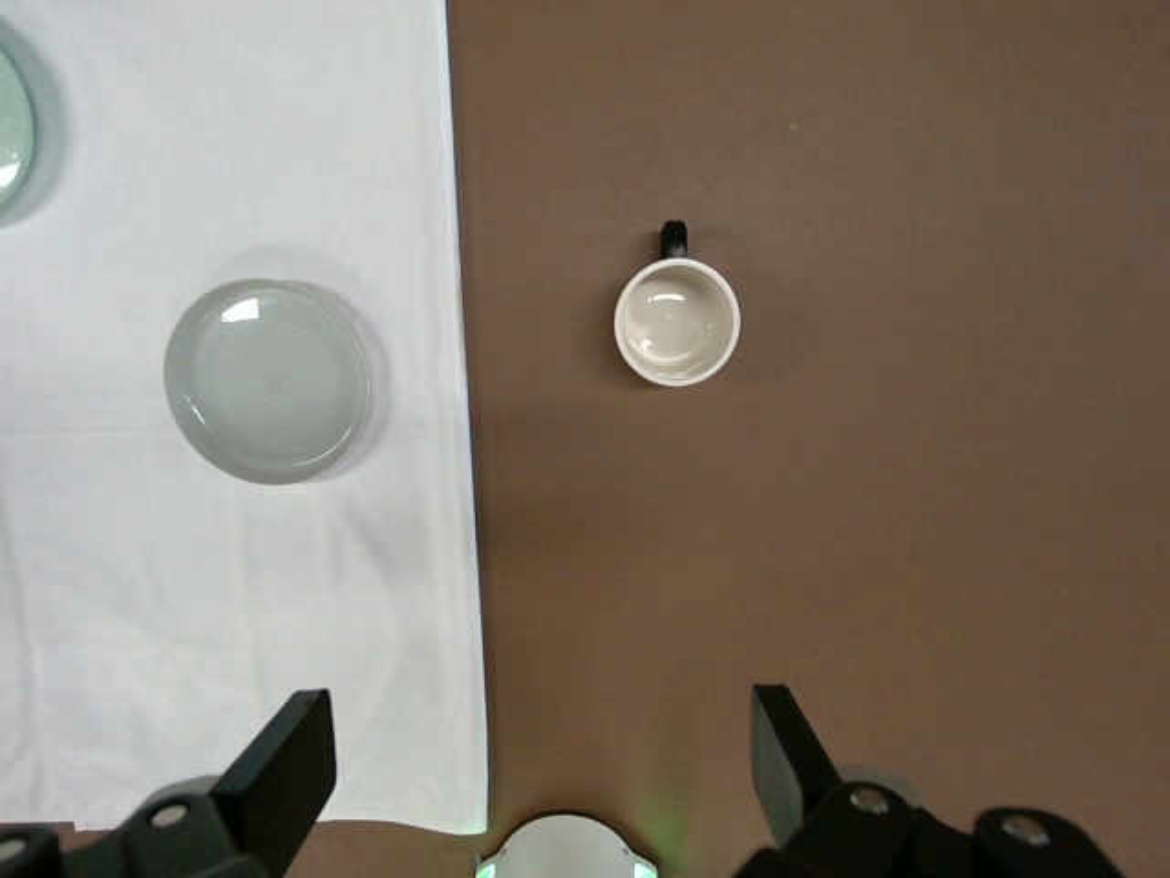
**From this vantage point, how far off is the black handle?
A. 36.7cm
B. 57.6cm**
B. 57.6cm

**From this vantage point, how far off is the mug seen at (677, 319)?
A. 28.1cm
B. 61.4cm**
B. 61.4cm

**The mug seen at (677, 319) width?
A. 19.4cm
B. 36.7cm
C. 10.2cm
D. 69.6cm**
C. 10.2cm

